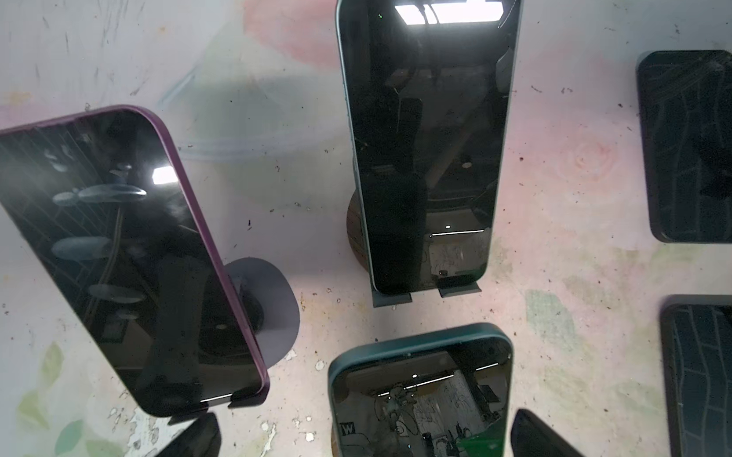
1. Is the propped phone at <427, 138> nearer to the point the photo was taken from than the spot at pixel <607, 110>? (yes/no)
yes
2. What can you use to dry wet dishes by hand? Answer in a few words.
A clean tea towel
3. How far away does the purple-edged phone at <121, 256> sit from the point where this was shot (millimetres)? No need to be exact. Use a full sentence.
The depth of the purple-edged phone at <121, 256> is 131 mm.
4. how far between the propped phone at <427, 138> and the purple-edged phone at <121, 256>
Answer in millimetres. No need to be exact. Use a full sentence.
The direct distance between the propped phone at <427, 138> and the purple-edged phone at <121, 256> works out to 147 mm.
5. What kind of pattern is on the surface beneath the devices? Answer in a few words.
Faded flowers and leaves
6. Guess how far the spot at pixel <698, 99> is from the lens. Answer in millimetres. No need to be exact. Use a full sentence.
Measured from the camera, the spot at pixel <698, 99> is 248 mm away.
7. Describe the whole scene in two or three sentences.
Several dark-screened devices are spread over a pale, worn surface, and some of them are held up on stands. Their glossy screens reflect lights and parts of the room. Dark specks and scuffs are scattered across the surface.
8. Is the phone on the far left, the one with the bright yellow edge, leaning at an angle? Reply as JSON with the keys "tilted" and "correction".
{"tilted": true, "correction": "The edge of that phone is purple, not yellow."}
